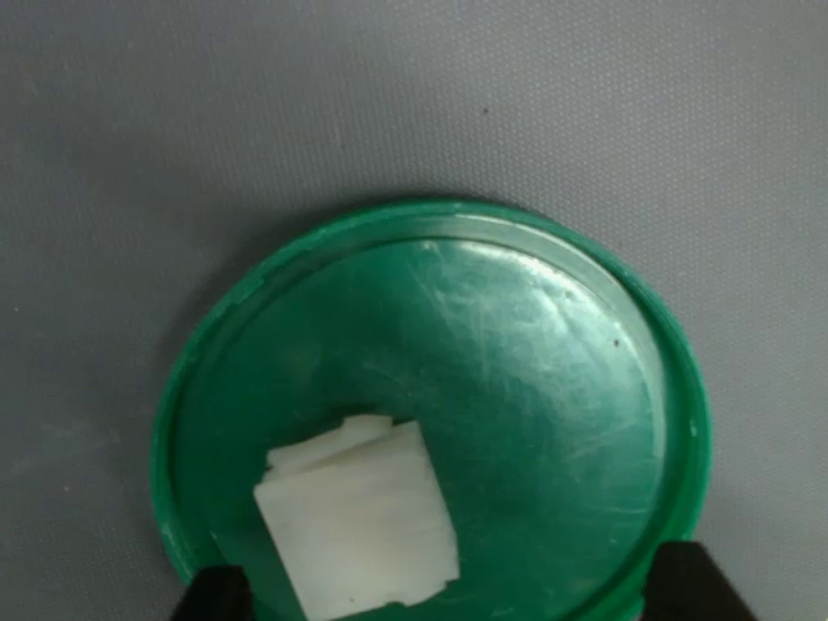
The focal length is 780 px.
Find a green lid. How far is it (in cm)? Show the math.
Location: (470, 317)
Opposite edges: (159, 410), (707, 410)
Size in the image = 707 - 159 = 548 px
Actual size: about 8.5 cm
Depth = focal length * actual size / size in the image = 780 * 8.5 / 548 = 12.1 cm
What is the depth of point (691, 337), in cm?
13.1
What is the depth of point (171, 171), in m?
0.117
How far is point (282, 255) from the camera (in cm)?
11.5
